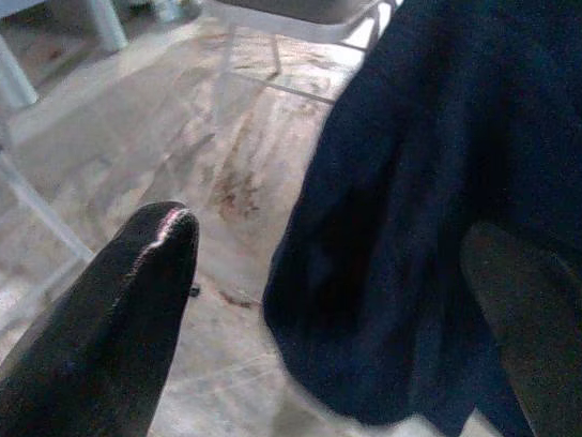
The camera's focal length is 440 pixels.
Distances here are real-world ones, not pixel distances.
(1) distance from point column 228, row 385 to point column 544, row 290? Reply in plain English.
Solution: A straight line from point column 228, row 385 to point column 544, row 290 would be 81.4 centimeters long.
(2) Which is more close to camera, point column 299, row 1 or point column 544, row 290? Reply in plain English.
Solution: The nearer to the camera, of point column 299, row 1 and point column 544, row 290, is point column 544, row 290.
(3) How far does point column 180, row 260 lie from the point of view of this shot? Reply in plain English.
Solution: The distance between the lens and point column 180, row 260 is 8.6 centimeters.
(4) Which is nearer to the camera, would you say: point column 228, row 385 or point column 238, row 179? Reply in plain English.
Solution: Between point column 228, row 385 and point column 238, row 179, the one more in the foreground is point column 228, row 385.
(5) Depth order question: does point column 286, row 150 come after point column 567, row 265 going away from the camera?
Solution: yes
